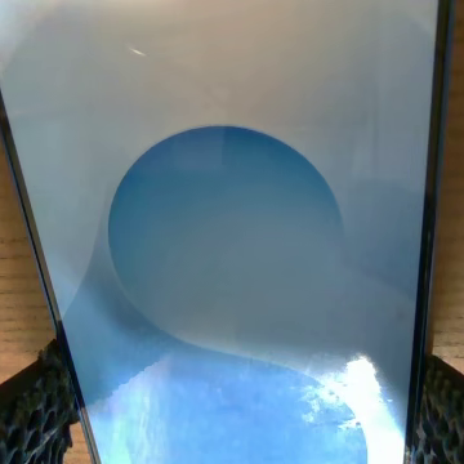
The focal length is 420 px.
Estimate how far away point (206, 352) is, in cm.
8.9
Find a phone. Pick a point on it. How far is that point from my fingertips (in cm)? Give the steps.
Where the fingertips would meet: pixel (241, 380), depth ≈ 9.5 cm
Phone: pixel (221, 124), depth ≈ 7.4 cm
Forward = object depth - fingertip depth = 7.4 - 9.5 = -2.1 cm
Right of the fingertips ≈ -0.3 cm
Down from the fingertips ≈ -5.3 cm
Distance = √(forward² + right² + down²) = √((-2.1)² + (-0.3)² + (-5.3)²) = 5.7 cm
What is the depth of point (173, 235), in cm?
8.1
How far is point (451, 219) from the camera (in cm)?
8.3
